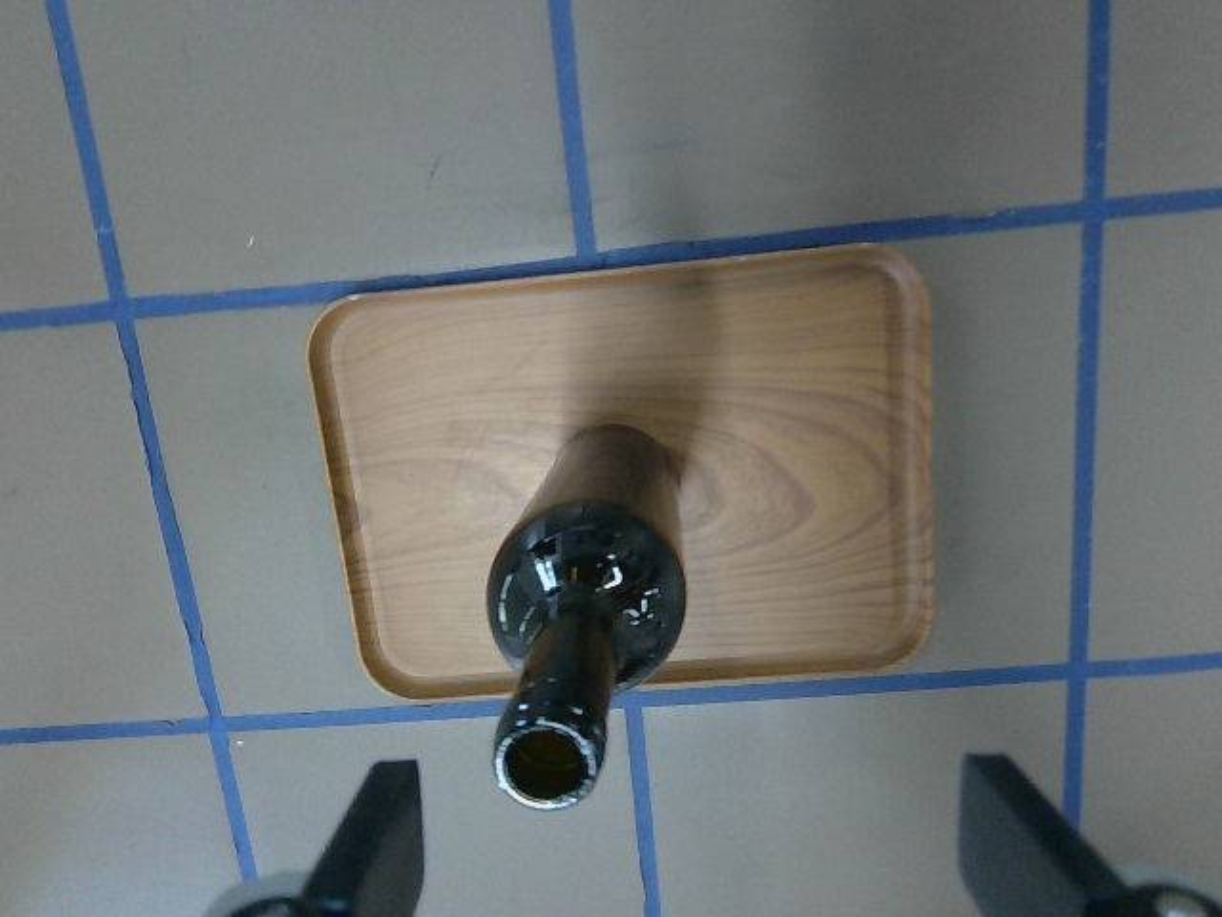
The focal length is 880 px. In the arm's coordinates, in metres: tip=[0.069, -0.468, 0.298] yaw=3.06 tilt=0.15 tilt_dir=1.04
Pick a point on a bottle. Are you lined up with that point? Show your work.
Bottle: at (587, 593)
Where the gripper would land: (677, 433)
Gap right in the image ≈ -0.030 m
Gap up in the image ≈ -0.015 m
Image right, in the arm's axes = (cos(yaw), sin(yaw)) = (cos(3.06), sin(3.06)) = (-0.997, 0.082)
Image up, in the arm's axes = (-sin(yaw), cos(yaw)) = (-0.082, -0.997)
Move = gap right · image right + gap up · image up = -0.030 · (-0.997, 0.082) + (-0.015) · (-0.082, -0.997) = (0.031, 0.012) m
Target = tip + move = (0.069, -0.468) + (0.031, 0.012) = (0.100, -0.456) m
Distance to move = √(0.031² + 0.012²) = 0.033 m
Lined up (within 0.02 m)? 0.033 ≥ 0.02, so no
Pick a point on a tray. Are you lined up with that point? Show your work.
Tray: at (778, 367)
Where the gripper would land: (677, 433)
Gap right in the image ≈ 0.050 m
Gap up in the image ≈ 0.034 m
Image right, in the arm's axes = (cos(yaw), sin(yaw)) = (cos(3.06), sin(3.06)) = (-0.997, 0.082)
Image up, in the arm's axes = (-sin(yaw), cos(yaw)) = (-0.082, -0.997)
Move = gap right · image right + gap up · image up = 0.050 · (-0.997, 0.082) + 0.034 · (-0.082, -0.997) = (-0.053, -0.030) m
Target = tip + move = (0.069, -0.468) + (-0.053, -0.030) = (0.016, -0.498) m
Distance to move = √((-0.053)² + (-0.030)²) = 0.061 m
Lined up (within 0.02 m)? 0.061 ≥ 0.02, so no
